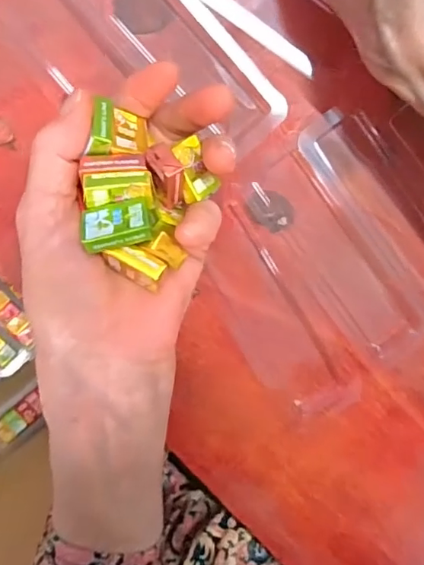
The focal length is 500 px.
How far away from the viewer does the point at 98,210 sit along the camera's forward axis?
195 millimetres

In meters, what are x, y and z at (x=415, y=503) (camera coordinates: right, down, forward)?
(0.124, 0.131, 0.322)

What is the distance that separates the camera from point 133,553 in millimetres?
280

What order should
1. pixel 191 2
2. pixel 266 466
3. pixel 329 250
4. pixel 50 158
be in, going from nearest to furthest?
pixel 50 158 → pixel 191 2 → pixel 329 250 → pixel 266 466

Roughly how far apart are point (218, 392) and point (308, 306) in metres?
0.073

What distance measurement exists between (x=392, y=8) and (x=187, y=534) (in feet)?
1.139

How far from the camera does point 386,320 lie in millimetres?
287

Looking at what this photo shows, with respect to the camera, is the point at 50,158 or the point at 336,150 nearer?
the point at 50,158

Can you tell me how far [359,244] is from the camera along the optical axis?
0.277m

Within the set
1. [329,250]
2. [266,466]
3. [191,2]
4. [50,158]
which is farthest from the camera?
[266,466]

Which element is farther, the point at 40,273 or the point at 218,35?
the point at 218,35

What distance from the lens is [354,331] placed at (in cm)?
28.8

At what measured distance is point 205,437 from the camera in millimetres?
305

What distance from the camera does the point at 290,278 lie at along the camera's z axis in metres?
0.280

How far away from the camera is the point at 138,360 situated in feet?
0.683

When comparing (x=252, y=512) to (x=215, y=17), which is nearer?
(x=215, y=17)

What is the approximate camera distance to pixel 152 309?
0.207 meters

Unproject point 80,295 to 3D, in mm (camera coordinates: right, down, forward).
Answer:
(-50, 4, 198)

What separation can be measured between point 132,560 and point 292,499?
9.3cm

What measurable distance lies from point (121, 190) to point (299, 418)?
180mm

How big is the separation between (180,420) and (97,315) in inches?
4.89

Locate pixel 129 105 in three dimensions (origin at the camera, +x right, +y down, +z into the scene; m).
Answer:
(-0.035, -0.075, 0.206)

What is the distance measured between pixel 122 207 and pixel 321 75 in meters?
0.135
